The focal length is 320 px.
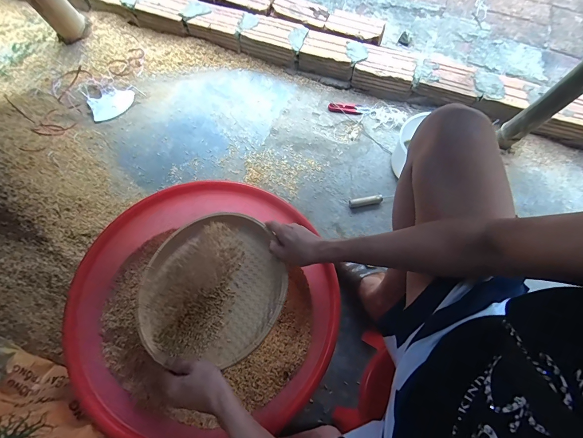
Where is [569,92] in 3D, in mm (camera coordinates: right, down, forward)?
(577, -263, 660)

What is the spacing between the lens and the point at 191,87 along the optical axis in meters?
0.933

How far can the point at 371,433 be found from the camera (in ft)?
1.448

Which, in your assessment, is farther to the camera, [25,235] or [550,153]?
[550,153]

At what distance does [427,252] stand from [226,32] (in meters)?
0.870

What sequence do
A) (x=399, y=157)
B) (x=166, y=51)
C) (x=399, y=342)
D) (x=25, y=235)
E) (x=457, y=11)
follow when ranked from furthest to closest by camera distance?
(x=457, y=11) → (x=166, y=51) → (x=399, y=157) → (x=25, y=235) → (x=399, y=342)

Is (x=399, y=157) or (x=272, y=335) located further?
(x=399, y=157)

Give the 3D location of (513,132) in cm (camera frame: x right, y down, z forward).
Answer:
(55.1, -21.6, 79.1)

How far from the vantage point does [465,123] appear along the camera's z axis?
0.413 metres

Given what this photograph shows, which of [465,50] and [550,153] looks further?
[465,50]

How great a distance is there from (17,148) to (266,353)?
2.322ft

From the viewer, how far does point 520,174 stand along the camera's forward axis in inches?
33.67

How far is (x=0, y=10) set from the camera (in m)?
1.035

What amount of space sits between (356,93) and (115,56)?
735mm

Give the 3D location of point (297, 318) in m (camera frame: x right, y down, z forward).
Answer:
(0.012, 0.203, 0.652)

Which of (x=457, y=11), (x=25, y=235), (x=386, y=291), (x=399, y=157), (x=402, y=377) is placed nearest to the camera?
(x=402, y=377)

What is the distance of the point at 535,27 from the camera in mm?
1036

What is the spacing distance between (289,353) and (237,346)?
0.163 meters

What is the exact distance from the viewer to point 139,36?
99.3 cm

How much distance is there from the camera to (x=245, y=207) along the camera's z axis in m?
0.674

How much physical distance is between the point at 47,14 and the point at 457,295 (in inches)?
46.62

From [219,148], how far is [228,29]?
1.233ft

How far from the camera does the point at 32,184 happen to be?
0.687 m
